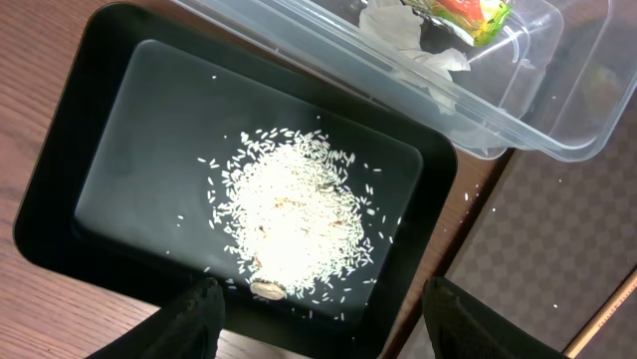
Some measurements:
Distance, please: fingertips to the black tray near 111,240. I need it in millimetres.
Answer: 232
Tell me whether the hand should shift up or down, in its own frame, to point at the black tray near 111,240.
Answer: down
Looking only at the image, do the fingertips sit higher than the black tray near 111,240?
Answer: no
